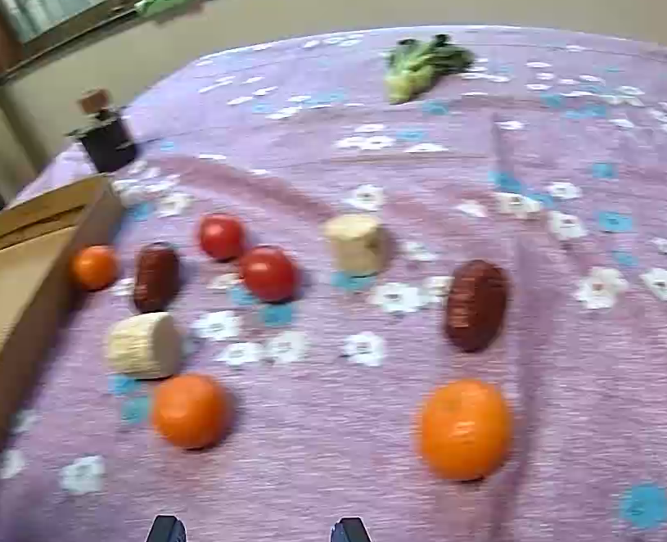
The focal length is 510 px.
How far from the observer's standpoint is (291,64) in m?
0.651

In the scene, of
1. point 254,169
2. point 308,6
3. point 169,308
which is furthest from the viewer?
point 308,6

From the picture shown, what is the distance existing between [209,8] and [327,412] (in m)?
1.536

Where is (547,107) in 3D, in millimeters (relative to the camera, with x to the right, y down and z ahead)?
(191, -154, 407)

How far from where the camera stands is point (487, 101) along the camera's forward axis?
1.407ft

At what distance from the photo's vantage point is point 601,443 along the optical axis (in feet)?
0.559

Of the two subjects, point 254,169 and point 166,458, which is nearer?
point 166,458

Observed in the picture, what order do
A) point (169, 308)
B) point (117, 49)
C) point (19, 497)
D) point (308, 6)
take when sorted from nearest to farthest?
1. point (19, 497)
2. point (169, 308)
3. point (308, 6)
4. point (117, 49)

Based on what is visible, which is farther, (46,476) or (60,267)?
(60,267)

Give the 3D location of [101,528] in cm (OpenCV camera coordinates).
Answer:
(-9.9, 10.8, 17.9)

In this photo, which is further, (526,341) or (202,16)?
(202,16)

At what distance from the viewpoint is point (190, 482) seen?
0.191 metres

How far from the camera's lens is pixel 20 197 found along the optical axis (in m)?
0.534

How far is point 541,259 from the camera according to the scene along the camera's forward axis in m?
0.253

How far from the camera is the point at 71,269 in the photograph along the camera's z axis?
1.048 ft

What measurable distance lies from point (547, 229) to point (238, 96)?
0.441 m

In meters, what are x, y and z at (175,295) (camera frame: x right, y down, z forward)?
(-0.095, 0.013, 0.297)

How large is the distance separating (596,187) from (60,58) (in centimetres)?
196.4

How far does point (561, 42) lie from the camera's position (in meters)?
0.564

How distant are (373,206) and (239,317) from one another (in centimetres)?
11.1

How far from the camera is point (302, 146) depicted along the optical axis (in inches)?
16.53

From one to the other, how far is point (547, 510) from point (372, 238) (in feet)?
0.518

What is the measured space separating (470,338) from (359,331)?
0.055m
